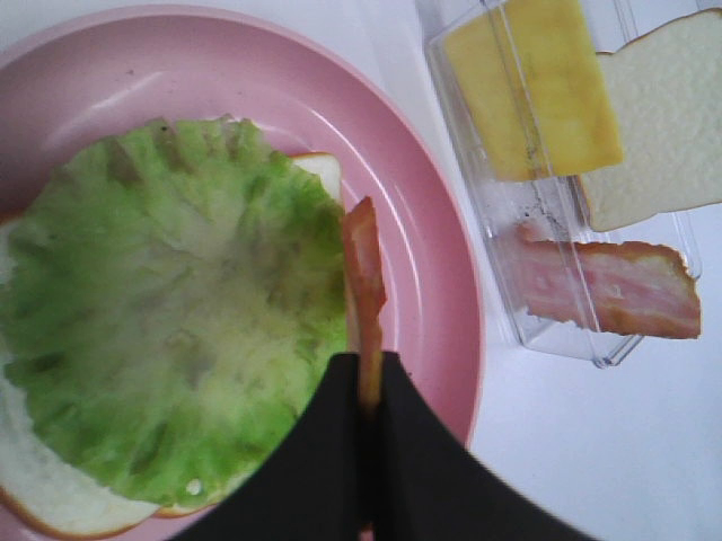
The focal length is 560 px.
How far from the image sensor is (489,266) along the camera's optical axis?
304 millimetres

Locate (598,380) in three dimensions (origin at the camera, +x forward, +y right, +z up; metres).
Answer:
(0.362, 0.155, -0.087)

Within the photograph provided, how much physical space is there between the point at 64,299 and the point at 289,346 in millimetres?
69

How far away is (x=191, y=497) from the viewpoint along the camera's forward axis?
0.162m

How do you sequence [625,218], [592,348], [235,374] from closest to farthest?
[235,374] → [592,348] → [625,218]

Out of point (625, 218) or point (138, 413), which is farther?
point (625, 218)

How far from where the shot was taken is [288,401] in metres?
0.185

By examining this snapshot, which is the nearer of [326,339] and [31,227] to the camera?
[31,227]

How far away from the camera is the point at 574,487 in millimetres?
332

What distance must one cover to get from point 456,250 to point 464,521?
0.611 feet

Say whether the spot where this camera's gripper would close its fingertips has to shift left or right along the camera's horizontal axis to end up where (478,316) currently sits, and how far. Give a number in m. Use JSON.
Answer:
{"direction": "right", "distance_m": 0.052}

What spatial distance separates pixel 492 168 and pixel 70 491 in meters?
0.229

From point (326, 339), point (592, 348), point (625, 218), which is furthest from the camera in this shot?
point (625, 218)

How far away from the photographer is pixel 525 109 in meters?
0.256

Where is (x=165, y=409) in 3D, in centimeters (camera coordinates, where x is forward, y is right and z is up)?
(16.0, -5.5, -4.7)

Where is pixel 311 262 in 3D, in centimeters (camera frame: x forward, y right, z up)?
(19.2, -1.6, -0.6)

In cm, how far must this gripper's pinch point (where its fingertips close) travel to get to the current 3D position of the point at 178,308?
7.0

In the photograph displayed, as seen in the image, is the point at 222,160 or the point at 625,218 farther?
the point at 625,218

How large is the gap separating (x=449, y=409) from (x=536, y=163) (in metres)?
0.119

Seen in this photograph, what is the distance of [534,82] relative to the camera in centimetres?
24.9

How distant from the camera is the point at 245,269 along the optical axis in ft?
0.584

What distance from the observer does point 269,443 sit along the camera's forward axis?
180 mm

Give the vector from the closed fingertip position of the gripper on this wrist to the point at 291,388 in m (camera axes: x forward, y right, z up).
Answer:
(0.065, -0.022, -0.016)

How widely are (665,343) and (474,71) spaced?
281mm

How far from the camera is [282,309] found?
0.183 metres

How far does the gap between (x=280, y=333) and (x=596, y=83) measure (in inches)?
6.37

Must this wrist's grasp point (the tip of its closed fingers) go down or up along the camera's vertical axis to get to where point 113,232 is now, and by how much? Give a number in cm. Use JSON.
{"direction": "up", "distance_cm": 3.5}
